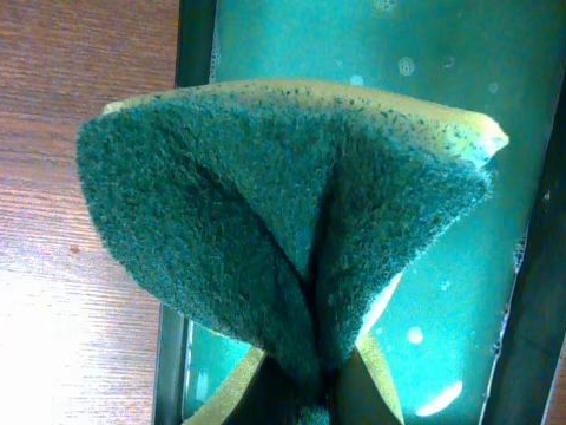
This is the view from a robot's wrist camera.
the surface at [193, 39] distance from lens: 153 millimeters
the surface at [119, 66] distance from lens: 182 millimeters
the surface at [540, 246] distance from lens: 187 millimeters
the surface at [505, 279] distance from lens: 202 millimeters
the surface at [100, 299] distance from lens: 202 millimeters
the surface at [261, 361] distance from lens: 75 millimeters
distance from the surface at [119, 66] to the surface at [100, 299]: 114 millimeters
